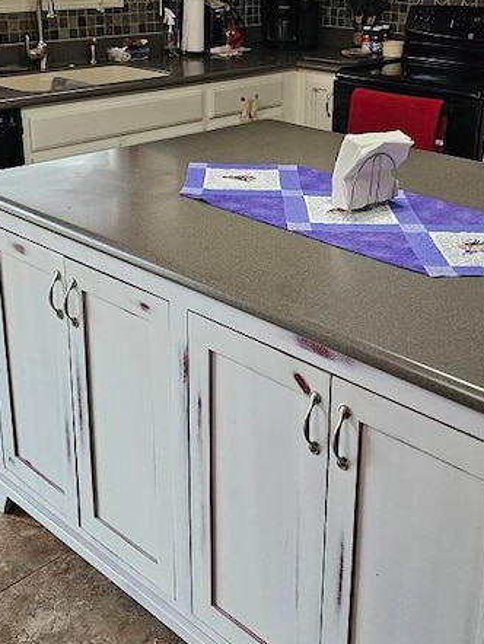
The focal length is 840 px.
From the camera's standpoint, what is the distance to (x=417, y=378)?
1199 millimetres

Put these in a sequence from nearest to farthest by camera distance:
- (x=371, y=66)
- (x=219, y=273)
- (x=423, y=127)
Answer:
(x=219, y=273)
(x=423, y=127)
(x=371, y=66)

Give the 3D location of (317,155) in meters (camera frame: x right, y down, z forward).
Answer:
(0.21, -0.47, 2.34)

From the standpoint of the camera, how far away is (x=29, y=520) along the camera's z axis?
2391 millimetres

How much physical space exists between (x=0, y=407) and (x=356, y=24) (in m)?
3.20

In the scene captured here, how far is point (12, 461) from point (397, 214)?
121cm

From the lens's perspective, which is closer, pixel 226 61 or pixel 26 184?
pixel 26 184

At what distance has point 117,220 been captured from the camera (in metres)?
1.77

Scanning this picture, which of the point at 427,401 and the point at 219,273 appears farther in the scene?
the point at 219,273

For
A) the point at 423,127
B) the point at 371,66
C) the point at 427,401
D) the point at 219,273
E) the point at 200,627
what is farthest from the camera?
the point at 371,66

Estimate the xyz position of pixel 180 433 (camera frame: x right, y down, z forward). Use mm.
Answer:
(-121, 216, 1692)

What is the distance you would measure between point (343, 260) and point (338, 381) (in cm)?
32

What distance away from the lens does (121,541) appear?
200 centimetres

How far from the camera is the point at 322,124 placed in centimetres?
413

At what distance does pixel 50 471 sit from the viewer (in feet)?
7.05

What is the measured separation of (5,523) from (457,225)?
1.46 m

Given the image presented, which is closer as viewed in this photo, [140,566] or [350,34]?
[140,566]

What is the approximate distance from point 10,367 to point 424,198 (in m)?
1.10

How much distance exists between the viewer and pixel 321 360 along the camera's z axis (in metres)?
1.36

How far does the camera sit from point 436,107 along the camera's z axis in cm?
327

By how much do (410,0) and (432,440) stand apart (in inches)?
143

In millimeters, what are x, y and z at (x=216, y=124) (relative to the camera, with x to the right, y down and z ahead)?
(-121, -933, 3878)

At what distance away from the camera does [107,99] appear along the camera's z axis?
3374 mm
